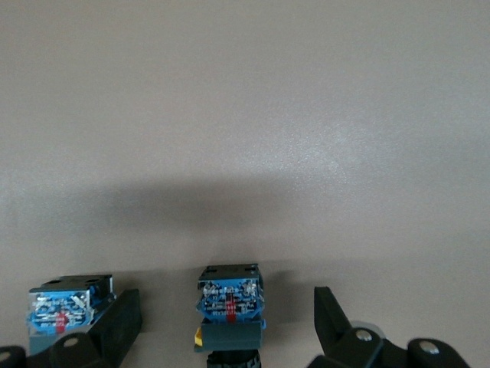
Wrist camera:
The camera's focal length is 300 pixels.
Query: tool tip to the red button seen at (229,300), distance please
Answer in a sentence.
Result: The red button seen at (229,300) lies roughly 5 millimeters from the fingertips.
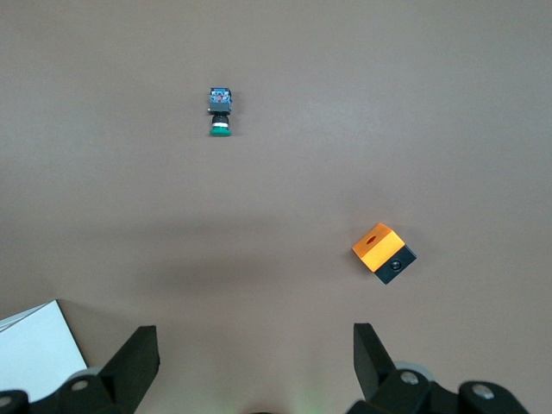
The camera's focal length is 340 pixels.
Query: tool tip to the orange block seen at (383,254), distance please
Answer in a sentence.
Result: The orange block seen at (383,254) lies roughly 436 millimeters from the fingertips.
